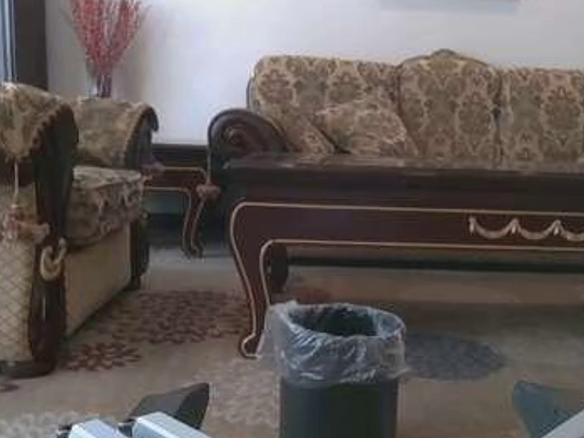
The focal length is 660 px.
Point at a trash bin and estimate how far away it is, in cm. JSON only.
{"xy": [335, 356], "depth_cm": 107.6}
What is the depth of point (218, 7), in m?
3.580
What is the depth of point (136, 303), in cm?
219.8
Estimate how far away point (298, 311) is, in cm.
123.8
